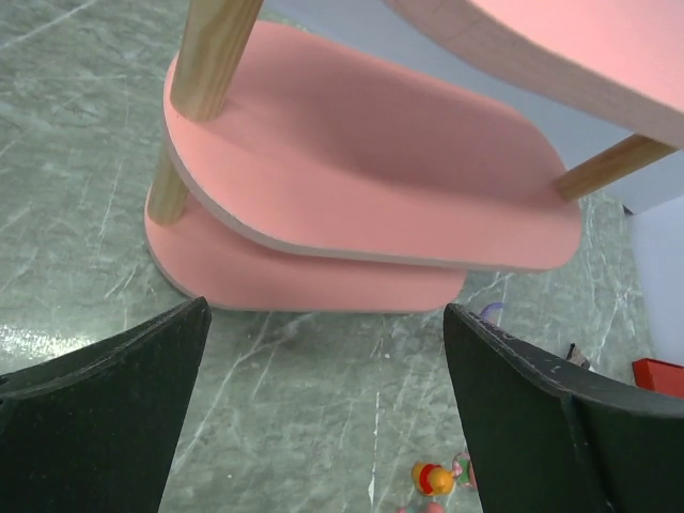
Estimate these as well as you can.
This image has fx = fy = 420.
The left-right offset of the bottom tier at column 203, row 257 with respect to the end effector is 0.13 metres left.
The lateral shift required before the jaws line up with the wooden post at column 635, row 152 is 0.26 metres right.
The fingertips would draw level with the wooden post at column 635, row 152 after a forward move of 0.22 metres.
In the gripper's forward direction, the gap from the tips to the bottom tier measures 0.17 metres.
